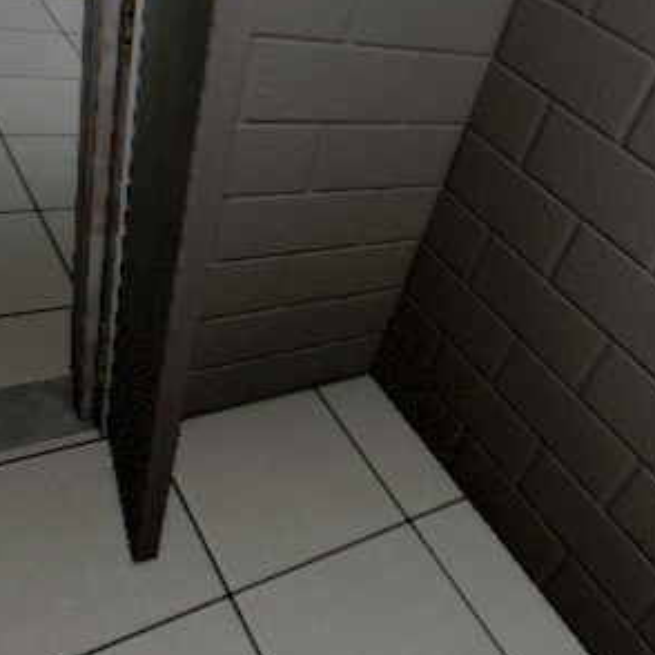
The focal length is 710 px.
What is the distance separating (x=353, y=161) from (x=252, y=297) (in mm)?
402

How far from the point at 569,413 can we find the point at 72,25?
3267mm

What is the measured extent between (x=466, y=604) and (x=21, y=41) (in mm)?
3139

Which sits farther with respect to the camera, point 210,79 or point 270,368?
point 270,368

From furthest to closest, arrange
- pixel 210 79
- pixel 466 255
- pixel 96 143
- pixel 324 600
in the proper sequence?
pixel 466 255 > pixel 324 600 > pixel 96 143 > pixel 210 79

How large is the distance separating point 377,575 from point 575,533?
1.55 feet

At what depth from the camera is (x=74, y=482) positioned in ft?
5.52

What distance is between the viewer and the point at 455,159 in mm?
1748

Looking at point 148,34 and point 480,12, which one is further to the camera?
point 480,12

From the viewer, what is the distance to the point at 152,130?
116 cm

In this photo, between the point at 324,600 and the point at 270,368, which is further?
the point at 270,368

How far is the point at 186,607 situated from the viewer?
1.51 m

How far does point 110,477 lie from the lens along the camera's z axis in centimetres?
171

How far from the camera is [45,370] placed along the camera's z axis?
1918mm

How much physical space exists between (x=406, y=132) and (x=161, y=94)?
69 cm

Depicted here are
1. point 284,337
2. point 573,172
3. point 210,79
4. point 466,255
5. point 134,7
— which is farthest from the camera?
point 284,337

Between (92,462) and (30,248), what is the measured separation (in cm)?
86

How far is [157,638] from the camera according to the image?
1.45 metres

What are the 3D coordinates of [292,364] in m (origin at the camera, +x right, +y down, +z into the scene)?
(-0.09, 0.10, 1.99)

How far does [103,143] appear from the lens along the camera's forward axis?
4.45ft

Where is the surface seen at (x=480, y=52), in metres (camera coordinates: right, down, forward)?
(0.35, -0.61, 1.57)

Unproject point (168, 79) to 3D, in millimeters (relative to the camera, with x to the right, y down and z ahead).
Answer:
(-226, -359, 1053)

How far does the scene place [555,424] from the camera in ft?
5.28
